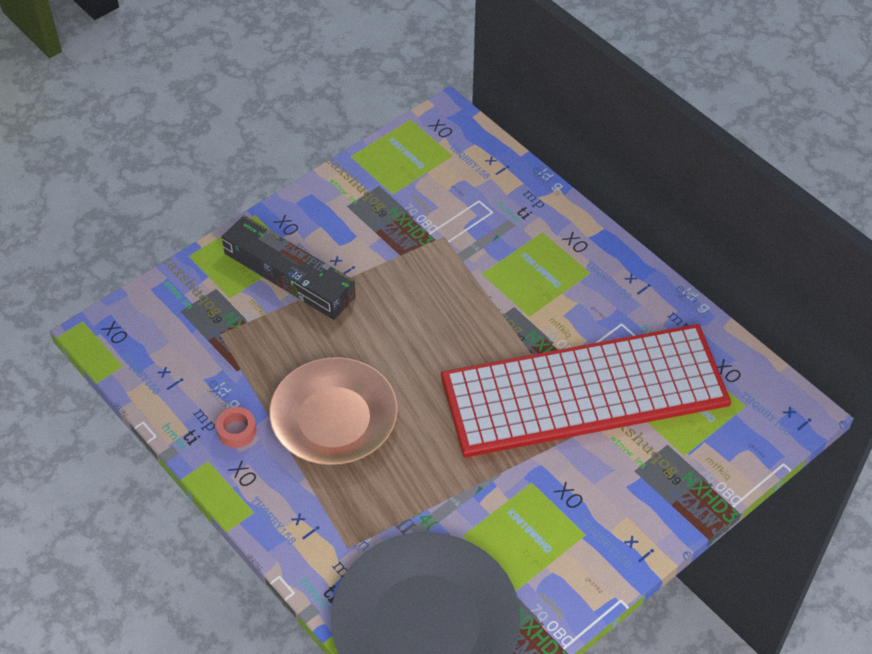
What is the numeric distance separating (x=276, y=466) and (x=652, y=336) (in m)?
0.528

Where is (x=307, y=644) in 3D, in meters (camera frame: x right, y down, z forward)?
(-0.230, 0.567, 2.683)

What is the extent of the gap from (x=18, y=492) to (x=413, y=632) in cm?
134.0

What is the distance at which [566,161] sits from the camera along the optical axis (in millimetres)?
2281

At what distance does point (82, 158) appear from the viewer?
3375 mm

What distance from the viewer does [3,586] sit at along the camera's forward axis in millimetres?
2749

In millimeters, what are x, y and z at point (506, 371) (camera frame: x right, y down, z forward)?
(92, 59, 1979)

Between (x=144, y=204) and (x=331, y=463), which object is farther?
(x=144, y=204)

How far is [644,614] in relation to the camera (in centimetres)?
272.0

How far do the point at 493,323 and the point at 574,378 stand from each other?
0.148 m

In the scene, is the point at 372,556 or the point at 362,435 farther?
the point at 362,435

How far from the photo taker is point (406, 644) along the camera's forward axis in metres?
1.761

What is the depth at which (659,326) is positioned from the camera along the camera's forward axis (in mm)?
2041

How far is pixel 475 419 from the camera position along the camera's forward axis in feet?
6.346

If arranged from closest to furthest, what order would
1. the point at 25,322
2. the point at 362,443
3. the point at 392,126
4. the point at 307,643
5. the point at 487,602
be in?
the point at 487,602
the point at 362,443
the point at 392,126
the point at 307,643
the point at 25,322

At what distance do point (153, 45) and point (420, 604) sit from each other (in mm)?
2163

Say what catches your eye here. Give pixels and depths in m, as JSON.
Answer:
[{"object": "box", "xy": [289, 267], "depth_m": 2.048}, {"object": "keyboard", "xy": [583, 389], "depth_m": 1.958}]

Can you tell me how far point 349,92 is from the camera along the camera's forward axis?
3.500 m
